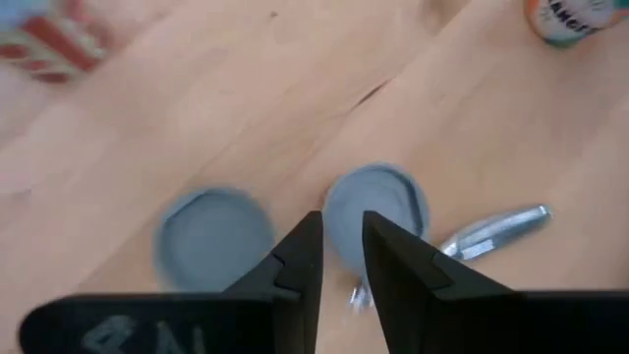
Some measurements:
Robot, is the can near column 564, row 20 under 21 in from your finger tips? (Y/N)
Y
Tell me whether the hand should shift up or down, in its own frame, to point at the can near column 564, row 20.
up
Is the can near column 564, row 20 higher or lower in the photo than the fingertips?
higher
